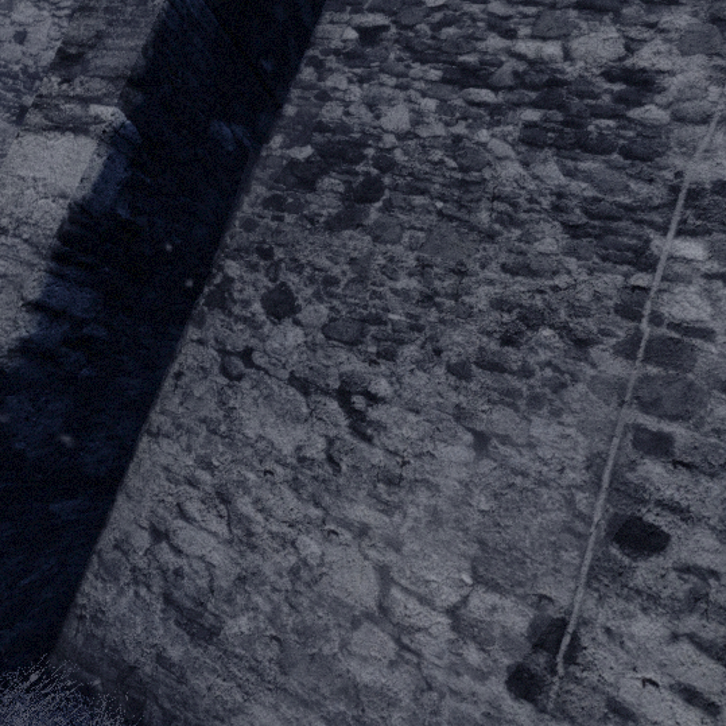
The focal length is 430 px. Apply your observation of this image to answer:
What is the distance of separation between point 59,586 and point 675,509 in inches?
151

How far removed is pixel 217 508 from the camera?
2956 millimetres

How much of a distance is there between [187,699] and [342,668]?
1.06 metres

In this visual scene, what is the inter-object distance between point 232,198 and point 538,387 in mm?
2575

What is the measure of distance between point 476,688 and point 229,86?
396 cm

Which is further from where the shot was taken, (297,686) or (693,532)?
(297,686)

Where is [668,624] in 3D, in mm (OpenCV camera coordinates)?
(1524, 1298, 2078)

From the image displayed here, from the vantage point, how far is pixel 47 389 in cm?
255

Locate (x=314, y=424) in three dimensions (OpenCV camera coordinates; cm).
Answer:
(-31, 40, 285)

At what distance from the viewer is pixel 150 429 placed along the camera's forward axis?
10.6 feet

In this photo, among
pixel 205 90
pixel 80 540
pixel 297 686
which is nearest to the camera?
pixel 297 686

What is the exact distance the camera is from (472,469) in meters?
2.49

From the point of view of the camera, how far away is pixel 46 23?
14.8ft

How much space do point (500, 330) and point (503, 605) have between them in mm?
1539

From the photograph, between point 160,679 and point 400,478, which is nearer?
point 400,478

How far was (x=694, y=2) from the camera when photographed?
256cm

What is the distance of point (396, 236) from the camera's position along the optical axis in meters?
2.90

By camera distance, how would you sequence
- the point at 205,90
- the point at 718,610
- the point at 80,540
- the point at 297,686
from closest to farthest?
1. the point at 718,610
2. the point at 297,686
3. the point at 205,90
4. the point at 80,540

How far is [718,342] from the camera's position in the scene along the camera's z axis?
2213mm

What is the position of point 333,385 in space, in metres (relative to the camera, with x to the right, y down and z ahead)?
(-0.19, 0.15, 2.85)

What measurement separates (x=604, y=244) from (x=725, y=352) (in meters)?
0.87

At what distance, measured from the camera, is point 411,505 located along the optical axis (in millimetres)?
2565

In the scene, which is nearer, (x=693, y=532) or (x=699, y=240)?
(x=693, y=532)
